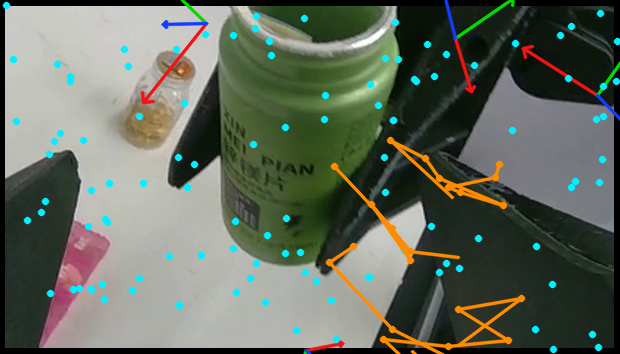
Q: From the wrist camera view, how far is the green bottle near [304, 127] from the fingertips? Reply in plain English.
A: Distance from the fingertips to the green bottle near [304, 127]: 1.8 cm.
